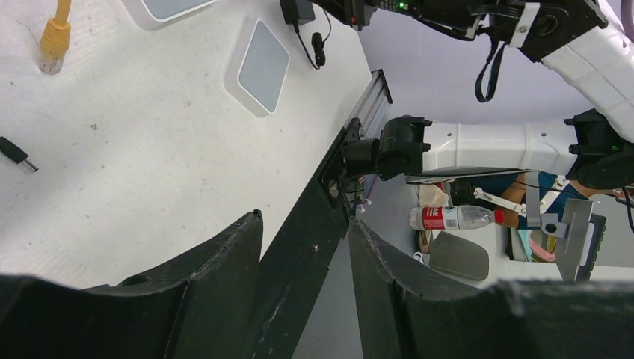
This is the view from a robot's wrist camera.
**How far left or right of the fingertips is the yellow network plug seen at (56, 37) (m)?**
For the yellow network plug seen at (56, 37): 0.162 m left.

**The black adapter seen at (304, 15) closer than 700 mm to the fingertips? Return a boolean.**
True

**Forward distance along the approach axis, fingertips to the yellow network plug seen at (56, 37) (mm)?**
Approx. 118 mm.

